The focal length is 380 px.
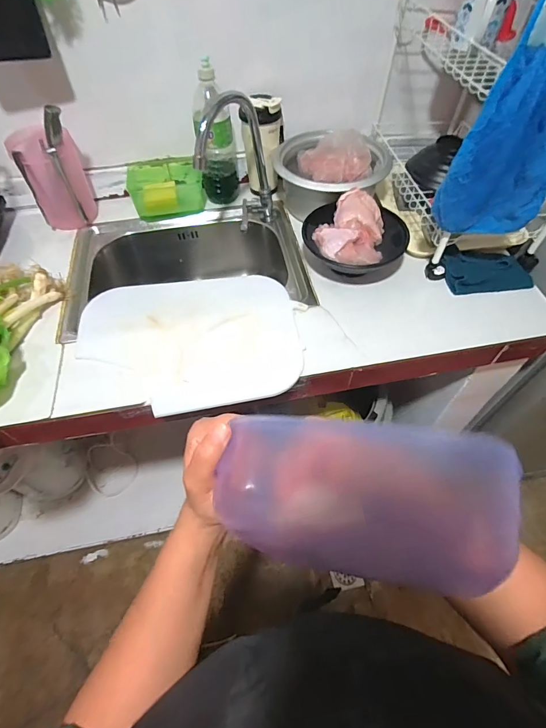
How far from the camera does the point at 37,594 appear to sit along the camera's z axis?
116.4 cm

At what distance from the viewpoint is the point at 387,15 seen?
687mm

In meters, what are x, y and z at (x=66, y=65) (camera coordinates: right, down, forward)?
(-0.377, -0.545, 0.684)

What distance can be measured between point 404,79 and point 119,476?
55.91 inches

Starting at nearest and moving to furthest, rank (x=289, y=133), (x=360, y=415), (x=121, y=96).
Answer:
(x=121, y=96) → (x=289, y=133) → (x=360, y=415)

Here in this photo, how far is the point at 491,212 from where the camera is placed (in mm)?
613

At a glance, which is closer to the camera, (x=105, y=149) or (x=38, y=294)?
(x=38, y=294)

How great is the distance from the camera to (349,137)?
2.530 feet

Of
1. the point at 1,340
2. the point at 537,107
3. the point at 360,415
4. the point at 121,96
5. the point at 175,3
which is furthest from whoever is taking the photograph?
the point at 360,415

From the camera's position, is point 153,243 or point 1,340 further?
point 153,243

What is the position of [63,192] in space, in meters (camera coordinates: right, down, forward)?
(-0.435, -0.355, 0.780)

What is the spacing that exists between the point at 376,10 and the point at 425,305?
54.7 centimetres

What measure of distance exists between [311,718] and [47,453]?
1216 millimetres

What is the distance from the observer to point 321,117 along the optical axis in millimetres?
834

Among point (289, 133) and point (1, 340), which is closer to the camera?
point (1, 340)

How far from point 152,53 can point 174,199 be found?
0.845 feet

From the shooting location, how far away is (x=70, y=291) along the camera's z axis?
71.4 centimetres

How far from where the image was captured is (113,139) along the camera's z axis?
2.653 feet

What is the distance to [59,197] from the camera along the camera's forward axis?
0.781 metres

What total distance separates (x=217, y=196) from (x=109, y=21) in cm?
33.4

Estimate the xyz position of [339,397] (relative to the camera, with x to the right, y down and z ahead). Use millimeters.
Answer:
(174, 88, 989)

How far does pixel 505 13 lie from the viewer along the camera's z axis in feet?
1.955

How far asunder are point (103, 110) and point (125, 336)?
0.487m
